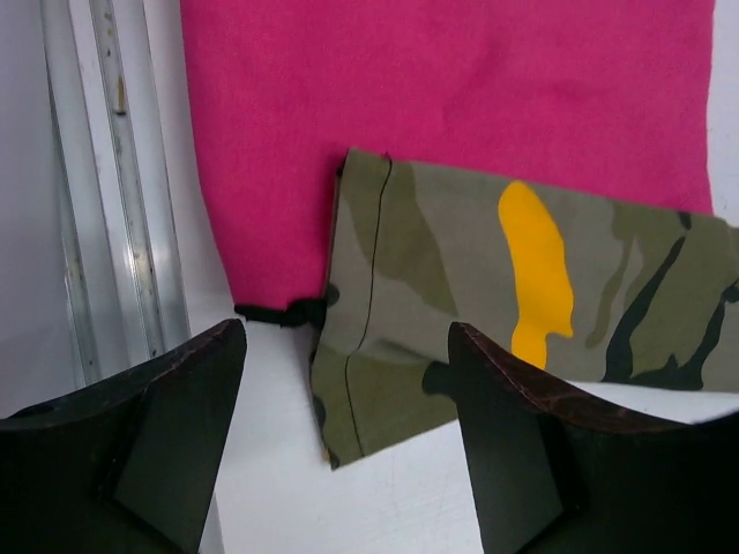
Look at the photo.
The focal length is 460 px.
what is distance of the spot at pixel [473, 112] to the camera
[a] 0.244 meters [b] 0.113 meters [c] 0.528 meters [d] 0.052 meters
a
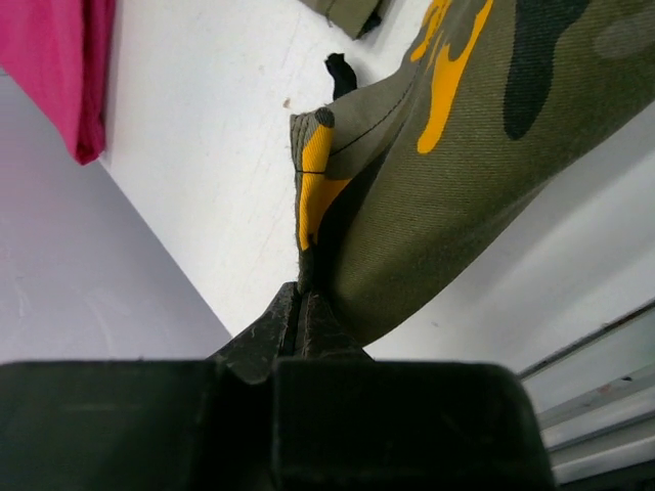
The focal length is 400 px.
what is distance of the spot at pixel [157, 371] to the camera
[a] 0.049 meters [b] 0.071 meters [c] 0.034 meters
c
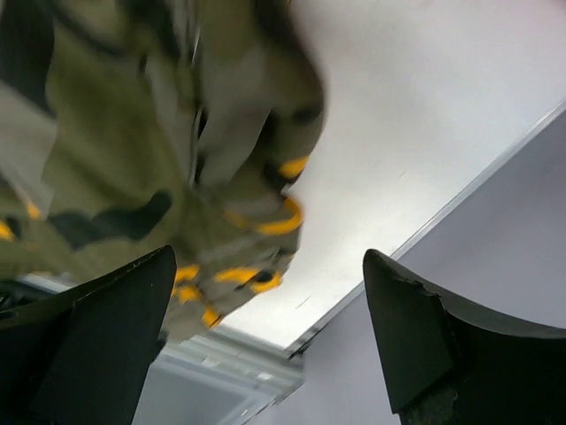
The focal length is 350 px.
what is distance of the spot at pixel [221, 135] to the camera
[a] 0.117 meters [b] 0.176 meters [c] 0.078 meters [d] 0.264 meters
b
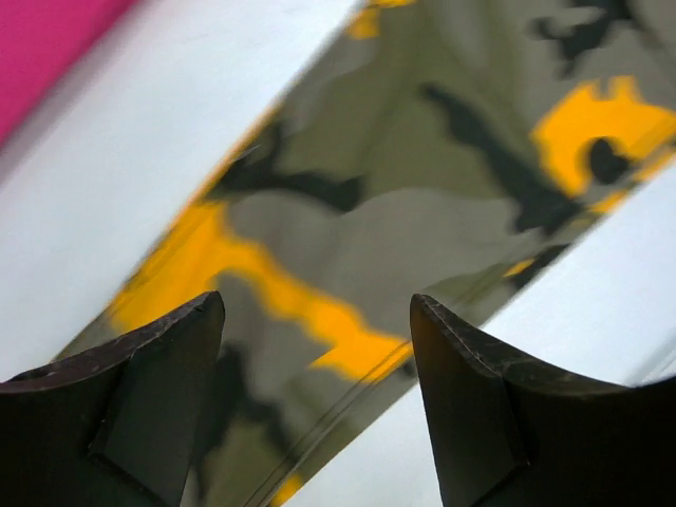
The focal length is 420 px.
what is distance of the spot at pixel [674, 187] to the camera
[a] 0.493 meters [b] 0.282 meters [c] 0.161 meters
b
